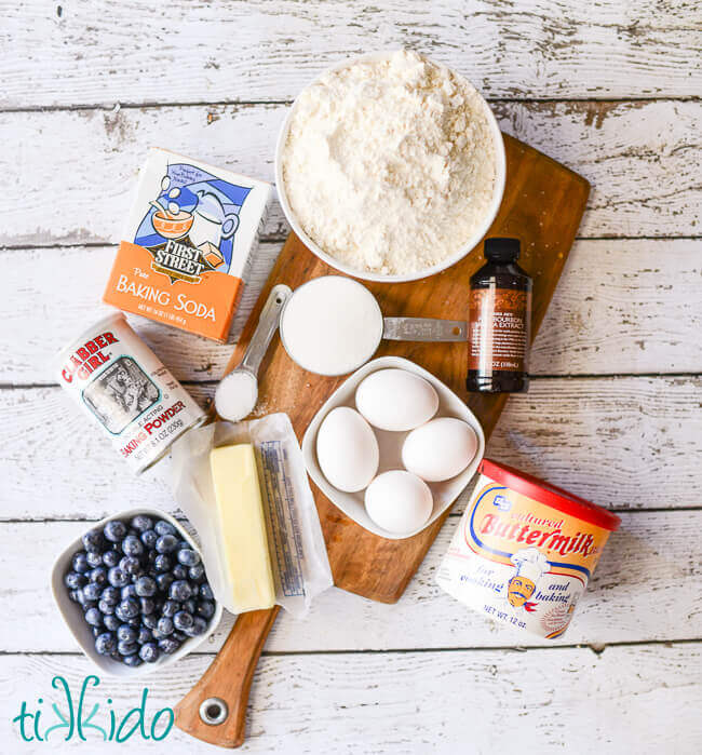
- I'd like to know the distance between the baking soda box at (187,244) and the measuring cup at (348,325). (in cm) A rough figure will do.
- Around 13cm.
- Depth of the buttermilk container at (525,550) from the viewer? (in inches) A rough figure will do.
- Around 23in.
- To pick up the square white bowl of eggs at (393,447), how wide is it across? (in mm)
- Around 111mm.
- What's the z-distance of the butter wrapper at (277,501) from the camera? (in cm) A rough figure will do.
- Around 66cm.
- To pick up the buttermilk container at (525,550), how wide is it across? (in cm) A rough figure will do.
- Around 10cm.
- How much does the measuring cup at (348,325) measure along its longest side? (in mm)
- Around 134mm.
